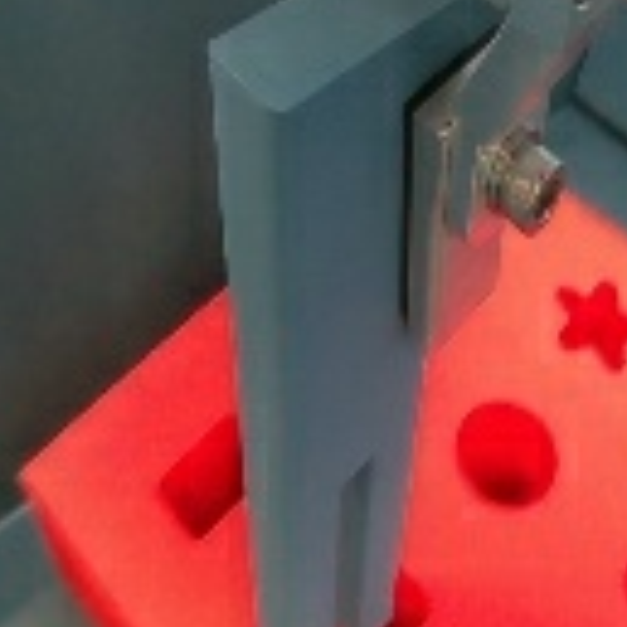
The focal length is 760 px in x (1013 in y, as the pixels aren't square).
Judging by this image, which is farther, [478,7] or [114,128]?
[114,128]

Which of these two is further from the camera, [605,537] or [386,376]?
[605,537]

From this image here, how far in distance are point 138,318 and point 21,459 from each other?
6.3 cm

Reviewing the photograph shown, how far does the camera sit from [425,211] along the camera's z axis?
128 mm

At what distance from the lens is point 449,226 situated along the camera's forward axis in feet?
0.417

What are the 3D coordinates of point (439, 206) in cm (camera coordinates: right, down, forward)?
(2.1, -1.3, 12.6)

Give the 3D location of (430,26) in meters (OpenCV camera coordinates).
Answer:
(0.018, -0.033, 0.119)

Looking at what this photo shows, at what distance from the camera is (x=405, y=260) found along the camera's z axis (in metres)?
0.140

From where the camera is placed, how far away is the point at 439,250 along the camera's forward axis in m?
0.133

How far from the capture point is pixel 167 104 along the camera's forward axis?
30.8 centimetres

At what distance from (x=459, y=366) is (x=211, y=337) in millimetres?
94

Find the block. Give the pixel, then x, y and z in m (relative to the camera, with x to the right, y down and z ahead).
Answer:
[328, 318], at (0.003, 0.001, 0.133)

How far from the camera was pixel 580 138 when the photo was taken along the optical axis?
44.2 cm

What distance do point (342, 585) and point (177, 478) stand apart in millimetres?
85

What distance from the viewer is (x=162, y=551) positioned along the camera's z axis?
0.795 feet

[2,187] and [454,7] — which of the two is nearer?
[454,7]

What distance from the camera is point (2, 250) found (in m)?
0.282

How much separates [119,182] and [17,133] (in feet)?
0.133
